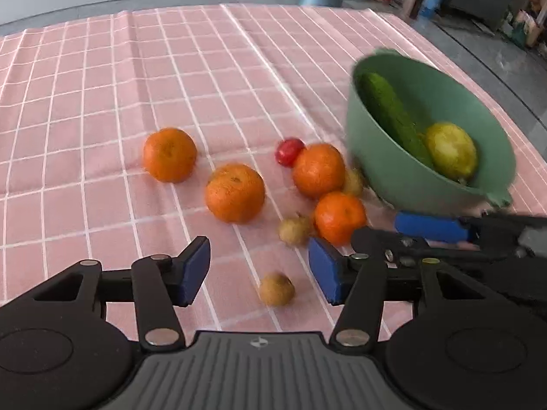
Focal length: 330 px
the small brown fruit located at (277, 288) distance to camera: 20 centimeters
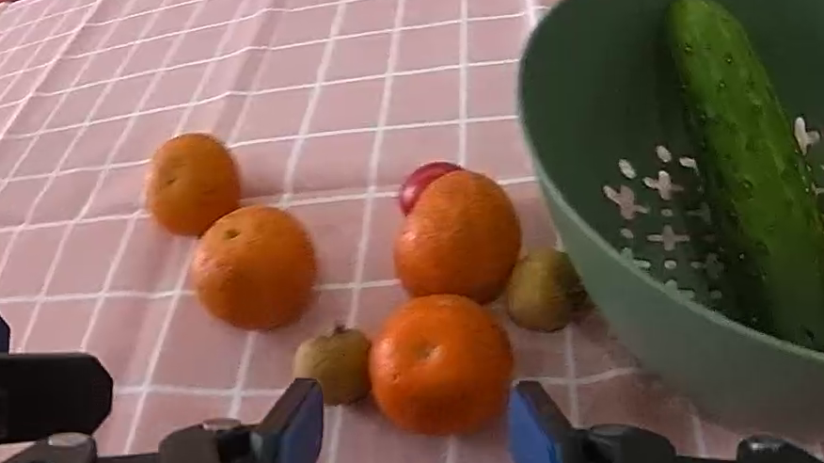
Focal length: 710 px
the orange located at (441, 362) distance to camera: 20 centimeters
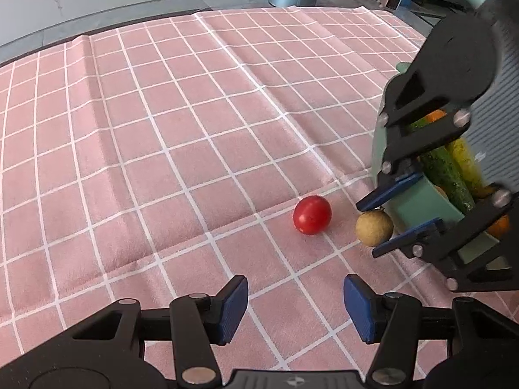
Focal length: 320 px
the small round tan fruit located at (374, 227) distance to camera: 20 centimeters
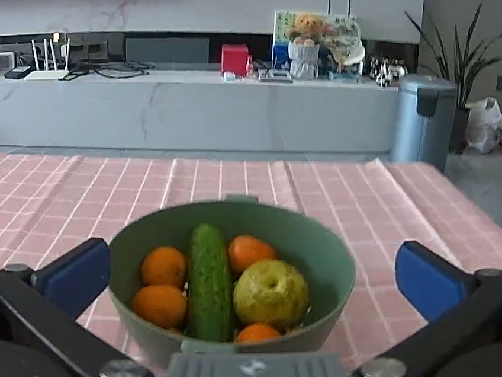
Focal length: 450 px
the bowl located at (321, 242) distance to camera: 38 centimeters
